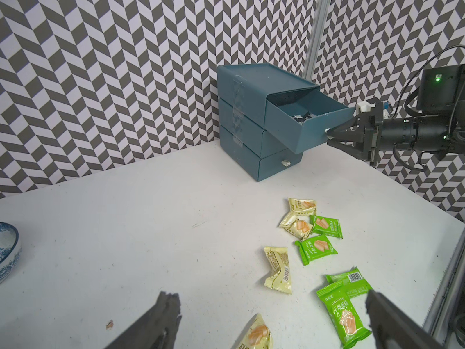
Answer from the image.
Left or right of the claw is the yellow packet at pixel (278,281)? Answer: right
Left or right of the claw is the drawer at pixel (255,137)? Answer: left
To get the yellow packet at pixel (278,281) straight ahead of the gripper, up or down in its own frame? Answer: down
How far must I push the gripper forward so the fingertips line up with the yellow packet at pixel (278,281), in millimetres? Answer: ~177 millimetres
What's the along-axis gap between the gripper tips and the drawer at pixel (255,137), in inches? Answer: ~16.7 inches
